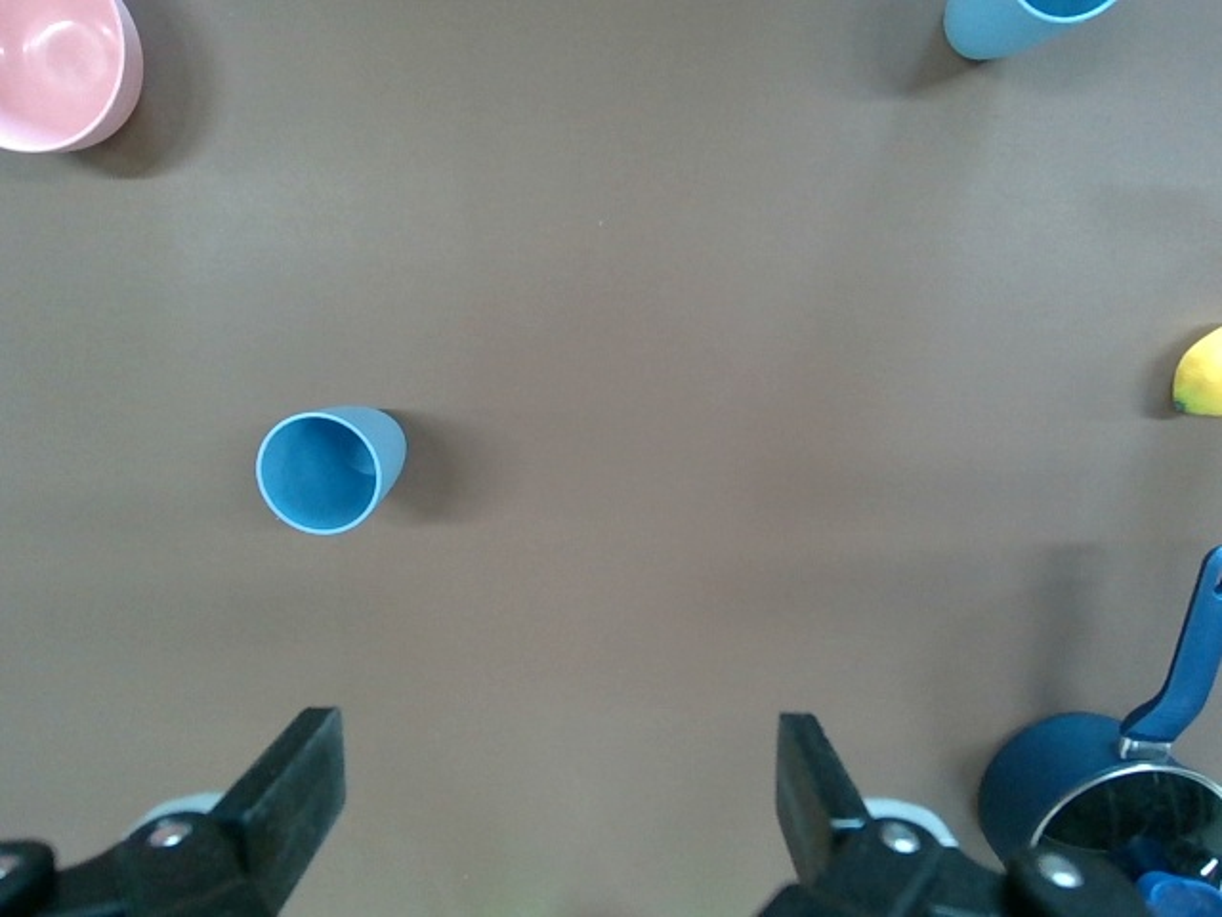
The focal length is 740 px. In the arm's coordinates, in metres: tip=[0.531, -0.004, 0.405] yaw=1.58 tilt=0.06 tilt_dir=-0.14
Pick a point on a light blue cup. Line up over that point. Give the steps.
Light blue cup: pixel (329, 463)
Where the gripper would land: (600, 447)
Gap right in the picture ~ -0.197 m
Gap up in the picture ~ -0.004 m
Picture right, in the arm's axes = (cos(yaw), sin(yaw)) = (cos(1.58), sin(1.58)) = (-0.009, 1.000)
Picture up, in the arm's axes = (-sin(yaw), cos(yaw)) = (-1.000, -0.009)
Move = gap right * picture right + gap up * picture up = -0.197 * (-0.009, 1.000) + (-0.004) * (-1.000, -0.009) = (0.006, -0.197) m
New position = tip + move = (0.531, -0.004) + (0.006, -0.197) = (0.537, -0.201) m
Length of the move = sqrt(0.006**2 + (-0.197)**2) = 0.197 m
Lined up to begin with (within 0.02 m)? 0.197 >= 0.02, so no
